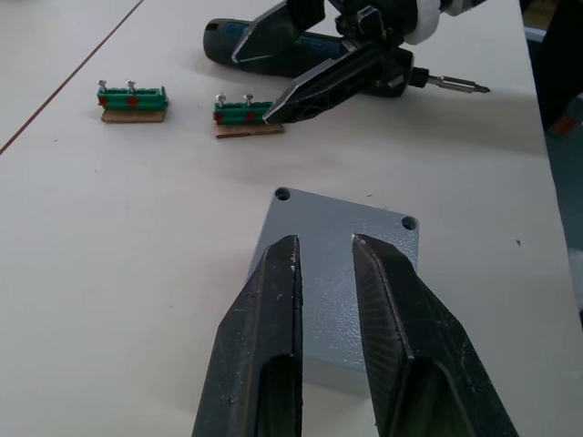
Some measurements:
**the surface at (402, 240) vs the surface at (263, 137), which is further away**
The surface at (263, 137).

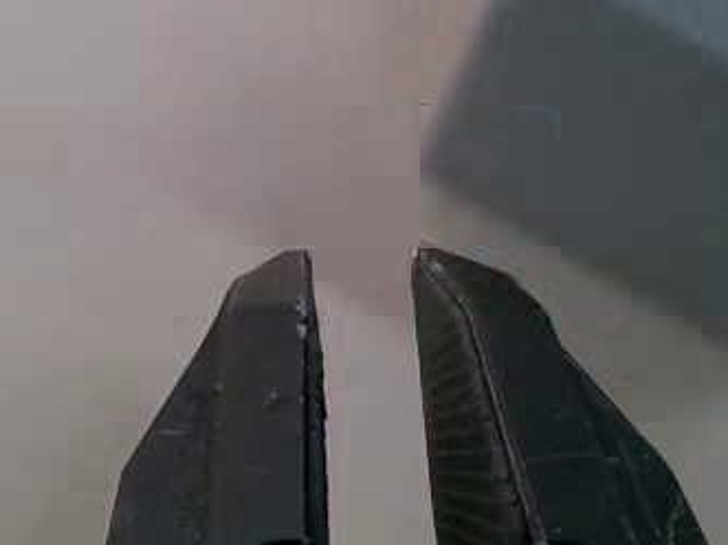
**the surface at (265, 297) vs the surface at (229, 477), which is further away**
The surface at (265, 297).

